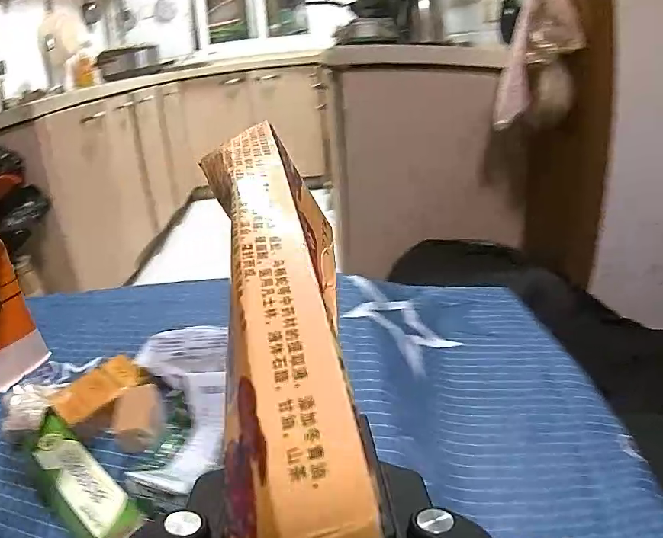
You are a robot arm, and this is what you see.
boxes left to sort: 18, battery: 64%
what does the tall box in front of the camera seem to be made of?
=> it looks like it's made of thin cardboard.
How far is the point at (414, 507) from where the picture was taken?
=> Roughly 0.083 m.
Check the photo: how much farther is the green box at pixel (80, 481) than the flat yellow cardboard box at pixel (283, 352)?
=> Roughly 0.176 m.
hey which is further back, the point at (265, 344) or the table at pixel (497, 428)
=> The table at pixel (497, 428).
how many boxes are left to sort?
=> 18 boxes
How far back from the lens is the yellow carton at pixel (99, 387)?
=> Roughly 0.342 m.
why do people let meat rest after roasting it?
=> resting helps the meat hold on to its juices when it's cut.
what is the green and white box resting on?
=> it's resting on the blue striped surface.
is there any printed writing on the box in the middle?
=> yes, the box has rows of printed characters on it.
